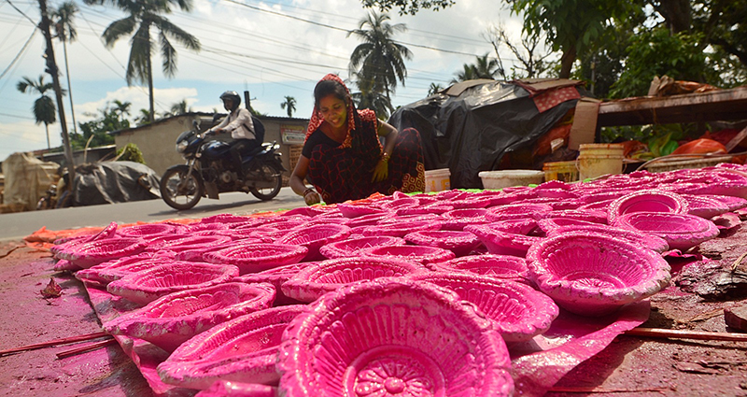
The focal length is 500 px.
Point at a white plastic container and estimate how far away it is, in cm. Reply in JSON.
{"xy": [511, 178], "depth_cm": 316.1}
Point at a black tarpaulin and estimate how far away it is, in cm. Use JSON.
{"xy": [482, 124], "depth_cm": 416.0}
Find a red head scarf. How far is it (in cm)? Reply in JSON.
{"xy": [320, 120], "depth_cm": 262.7}
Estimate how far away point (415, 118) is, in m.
4.48
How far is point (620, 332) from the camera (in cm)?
89.1
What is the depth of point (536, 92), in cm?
400.0
